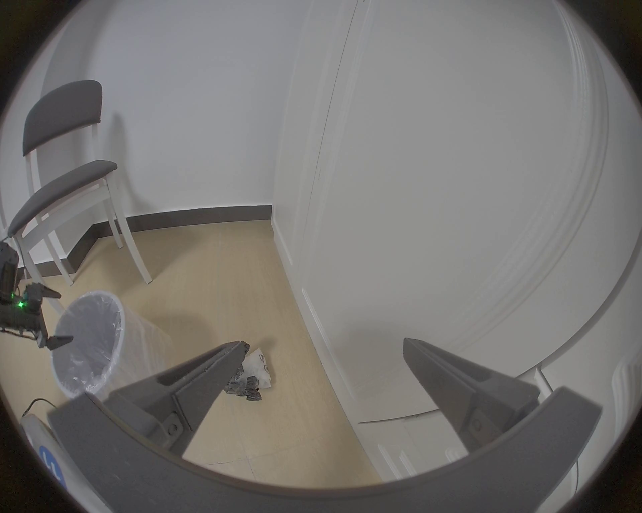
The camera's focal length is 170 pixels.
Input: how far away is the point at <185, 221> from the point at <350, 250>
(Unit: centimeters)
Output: approx. 94.4 cm
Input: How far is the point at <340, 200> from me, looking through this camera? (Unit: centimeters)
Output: approx. 25.9 cm
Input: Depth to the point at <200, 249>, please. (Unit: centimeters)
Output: approx. 68.9 cm
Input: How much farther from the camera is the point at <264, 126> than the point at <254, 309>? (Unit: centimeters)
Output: approx. 10.8 cm
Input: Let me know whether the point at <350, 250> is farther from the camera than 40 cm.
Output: no
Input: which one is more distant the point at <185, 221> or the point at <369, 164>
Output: the point at <185, 221>
